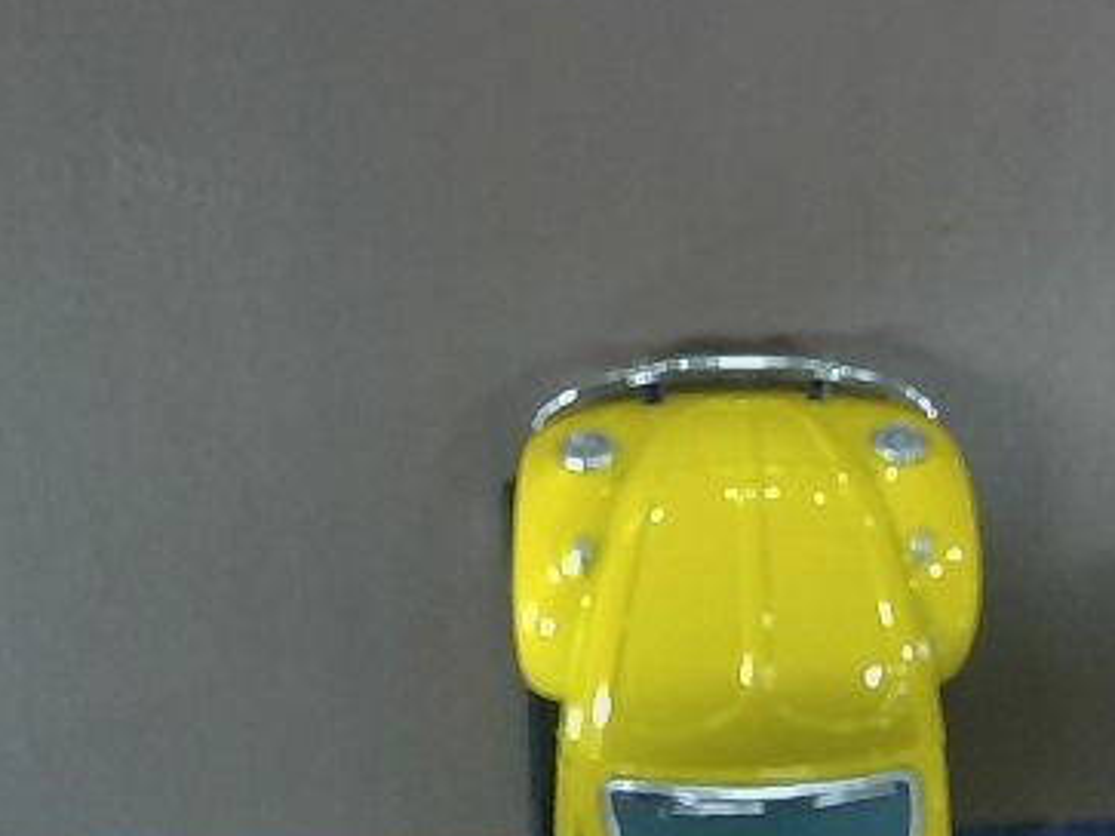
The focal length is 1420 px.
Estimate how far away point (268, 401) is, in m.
0.162
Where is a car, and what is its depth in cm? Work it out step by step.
Location: (741, 527)
Endpoints: (554, 759), (944, 759)
Apparent span = 944 - 554 = 390 px
Physical span ~ 3.8 cm
Distance from the camera = focal length * physical span / apparent span = 1420 * 3.8 / 390 = 13.8 cm
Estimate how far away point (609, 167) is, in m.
0.160
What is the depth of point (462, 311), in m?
0.160
